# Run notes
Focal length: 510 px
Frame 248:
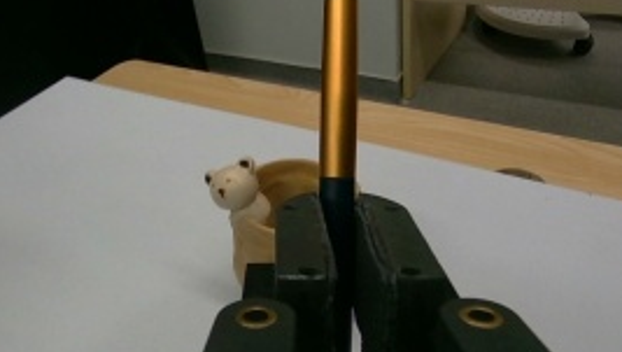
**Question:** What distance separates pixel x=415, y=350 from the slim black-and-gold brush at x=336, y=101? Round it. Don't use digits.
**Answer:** four centimetres

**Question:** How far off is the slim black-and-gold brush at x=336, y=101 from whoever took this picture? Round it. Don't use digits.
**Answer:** nine centimetres

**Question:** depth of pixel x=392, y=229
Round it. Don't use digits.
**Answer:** nine centimetres

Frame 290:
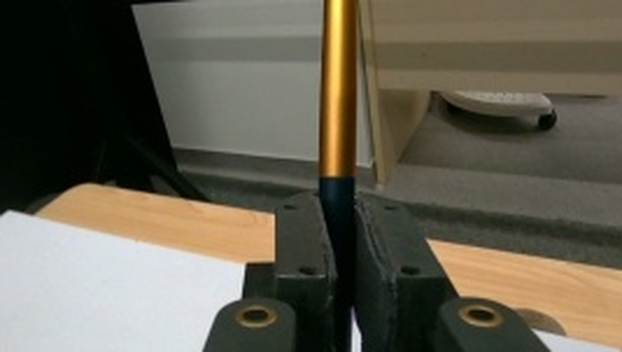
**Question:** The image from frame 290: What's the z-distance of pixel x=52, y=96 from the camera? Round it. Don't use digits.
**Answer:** one hundred thirty-eight centimetres

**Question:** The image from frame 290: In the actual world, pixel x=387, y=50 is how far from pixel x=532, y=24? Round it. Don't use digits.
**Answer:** thirty-six centimetres

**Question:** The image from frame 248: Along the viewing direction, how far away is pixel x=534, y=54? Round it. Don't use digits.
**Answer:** one hundred eighty-three centimetres

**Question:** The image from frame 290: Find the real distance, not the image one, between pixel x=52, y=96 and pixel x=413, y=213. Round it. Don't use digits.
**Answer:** one hundred eight centimetres

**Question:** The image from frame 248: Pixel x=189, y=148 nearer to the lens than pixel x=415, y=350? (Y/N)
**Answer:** N

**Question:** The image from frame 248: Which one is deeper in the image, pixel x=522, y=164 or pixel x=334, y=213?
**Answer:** pixel x=522, y=164

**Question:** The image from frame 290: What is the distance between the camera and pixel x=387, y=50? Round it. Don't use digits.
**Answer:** one hundred forty-two centimetres

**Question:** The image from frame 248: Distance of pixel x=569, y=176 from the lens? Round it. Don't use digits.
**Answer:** forty-two centimetres

